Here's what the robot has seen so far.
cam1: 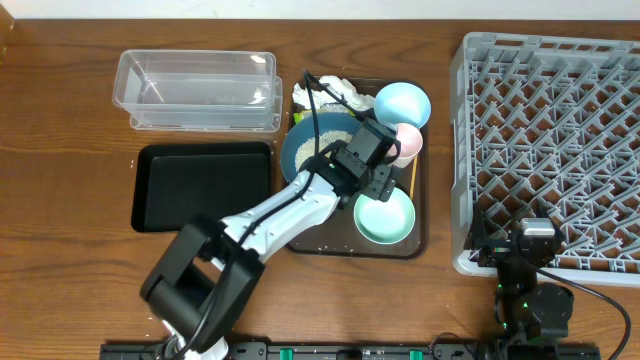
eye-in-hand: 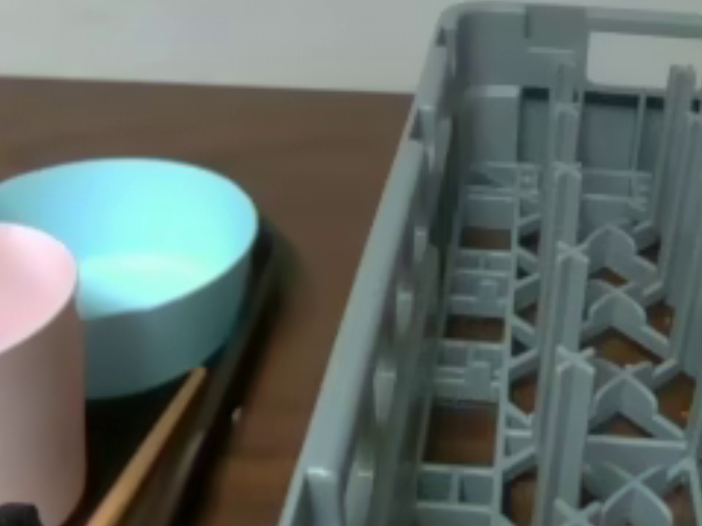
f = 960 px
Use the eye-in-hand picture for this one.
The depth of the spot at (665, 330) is 391 mm.
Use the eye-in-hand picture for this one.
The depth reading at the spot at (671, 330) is 371 mm.
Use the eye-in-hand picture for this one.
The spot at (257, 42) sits 610 mm from the camera.
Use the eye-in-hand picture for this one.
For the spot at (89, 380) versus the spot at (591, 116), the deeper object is the spot at (591, 116).
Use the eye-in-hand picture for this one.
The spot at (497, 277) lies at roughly 412 mm from the camera.
